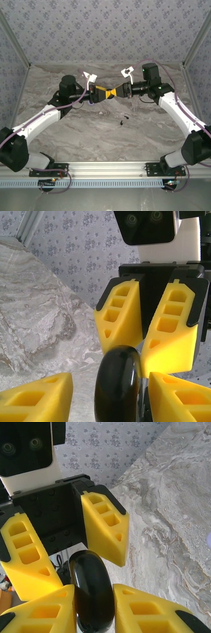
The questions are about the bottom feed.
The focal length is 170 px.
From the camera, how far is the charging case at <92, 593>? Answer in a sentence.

The camera is 82 millimeters from the charging case at <92, 593>.

